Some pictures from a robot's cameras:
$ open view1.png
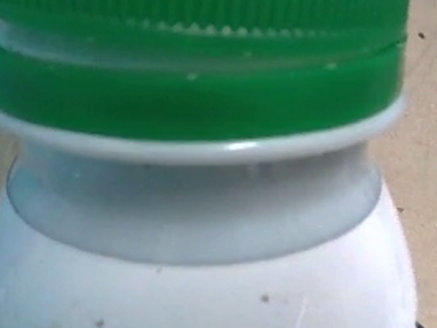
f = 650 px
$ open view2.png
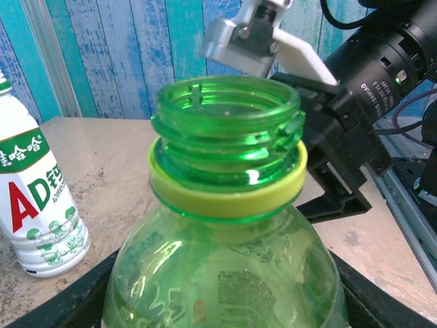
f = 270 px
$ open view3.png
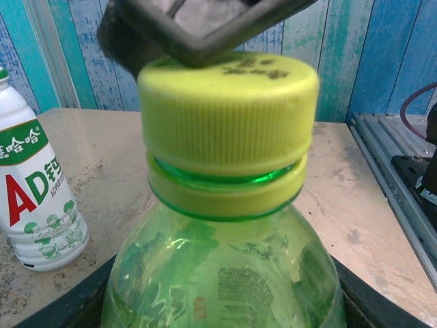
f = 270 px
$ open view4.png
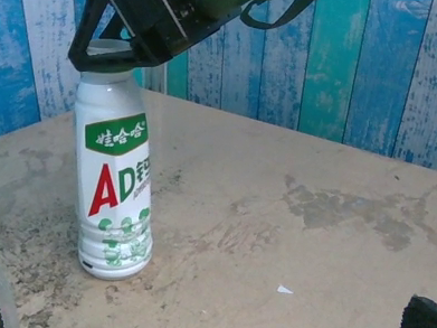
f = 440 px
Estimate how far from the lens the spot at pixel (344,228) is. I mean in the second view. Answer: 31.4 centimeters.
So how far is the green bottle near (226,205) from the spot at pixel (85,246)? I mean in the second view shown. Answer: 28.0 centimeters.
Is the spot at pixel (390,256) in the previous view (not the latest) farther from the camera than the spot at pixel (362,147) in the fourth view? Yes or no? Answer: No.
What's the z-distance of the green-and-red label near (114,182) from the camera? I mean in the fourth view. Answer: 33.3 centimeters.
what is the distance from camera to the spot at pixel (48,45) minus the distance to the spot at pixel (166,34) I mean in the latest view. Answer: 43.2 centimeters.
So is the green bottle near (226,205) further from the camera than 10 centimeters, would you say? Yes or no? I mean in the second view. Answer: No.
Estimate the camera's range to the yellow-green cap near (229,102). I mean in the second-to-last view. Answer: 4.8 centimeters.
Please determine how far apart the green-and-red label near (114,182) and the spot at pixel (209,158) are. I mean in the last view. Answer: 28.2 centimeters.
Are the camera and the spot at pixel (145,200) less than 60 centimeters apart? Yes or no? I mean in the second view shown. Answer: Yes.
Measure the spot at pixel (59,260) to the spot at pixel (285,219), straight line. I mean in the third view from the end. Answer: 27.1 centimeters.
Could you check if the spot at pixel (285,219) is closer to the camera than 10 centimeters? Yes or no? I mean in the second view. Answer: Yes.
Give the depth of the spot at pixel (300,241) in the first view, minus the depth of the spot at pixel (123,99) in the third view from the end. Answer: -65.1 centimeters.
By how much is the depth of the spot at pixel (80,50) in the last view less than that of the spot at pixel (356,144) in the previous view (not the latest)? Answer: 19.3 centimeters.
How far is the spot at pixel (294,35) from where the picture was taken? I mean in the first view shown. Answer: 4.3 centimeters.
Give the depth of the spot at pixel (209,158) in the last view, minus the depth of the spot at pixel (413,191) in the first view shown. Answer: 34.1 centimeters.
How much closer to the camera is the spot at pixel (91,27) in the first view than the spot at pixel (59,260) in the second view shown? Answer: 21.7 centimeters.
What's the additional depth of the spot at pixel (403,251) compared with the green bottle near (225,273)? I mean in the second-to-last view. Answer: 21.9 centimeters.
